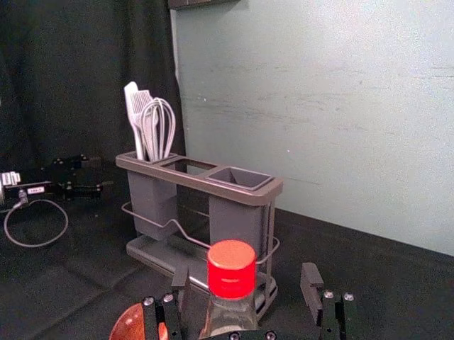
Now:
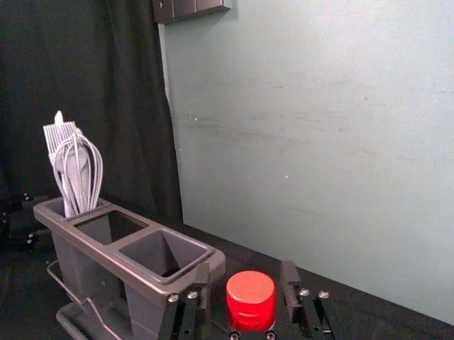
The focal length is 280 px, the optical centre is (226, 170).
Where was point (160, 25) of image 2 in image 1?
[172, 10]
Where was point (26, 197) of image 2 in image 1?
[83, 157]
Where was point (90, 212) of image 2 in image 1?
[166, 159]
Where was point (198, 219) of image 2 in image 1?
hidden
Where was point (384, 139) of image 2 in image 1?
[374, 117]
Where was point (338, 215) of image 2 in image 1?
[332, 183]
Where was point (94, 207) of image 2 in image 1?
[167, 156]
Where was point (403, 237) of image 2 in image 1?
[386, 200]
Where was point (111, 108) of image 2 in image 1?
hidden
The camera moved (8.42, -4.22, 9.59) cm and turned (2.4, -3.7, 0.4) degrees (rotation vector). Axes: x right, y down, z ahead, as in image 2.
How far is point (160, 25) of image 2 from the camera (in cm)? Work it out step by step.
Same point in image 1: (172, 10)
Lens distortion: small
With the camera's turn undone = (172, 10) rotated by (-2.4, 3.7, -0.4) degrees = (191, 27)
Parallax in x = 191 − 160 = 31 px
Pixels from centre = 191 − 226 = -35 px
Depth = (focal length × move right − pixels from centre × move ahead) / parallax = (280 × 8.42 − (-35) × 9.59) / 31 = (2357.6 − (-335.65)) / 31 = 2693.25 / 31 = 86.9 cm
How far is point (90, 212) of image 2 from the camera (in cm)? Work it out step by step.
Same point in image 1: (166, 159)
Lens distortion: small
With the camera's turn undone = (166, 159) rotated by (-2.4, 3.7, -0.4) degrees = (185, 171)
Parallax in x = 185 − 90 = 95 px
Pixels from centre = 185 − 226 = -41 px
Depth = (focal length × move right − pixels from centre × move ahead) / parallax = (280 × 8.42 − (-41) × 9.59) / 95 = (2357.6 − (-393.19)) / 95 = 2750.79 / 95 = 29.0 cm
